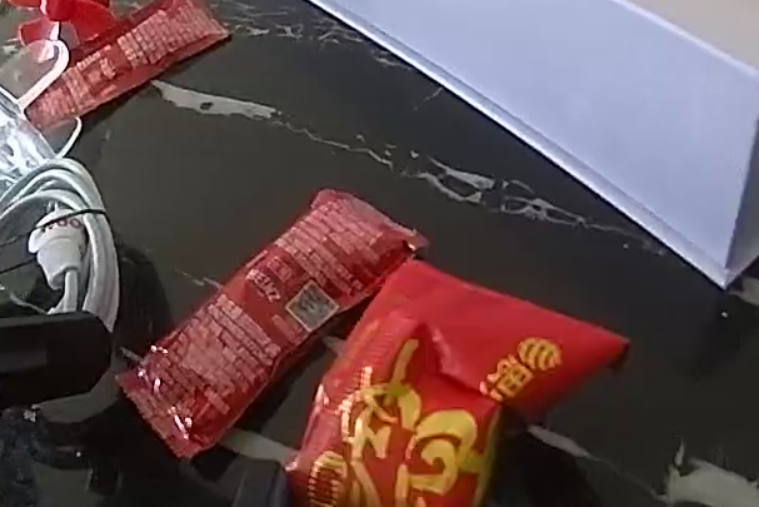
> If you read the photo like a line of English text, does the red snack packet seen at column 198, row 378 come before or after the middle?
before
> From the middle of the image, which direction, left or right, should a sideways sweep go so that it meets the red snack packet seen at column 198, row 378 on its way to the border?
left
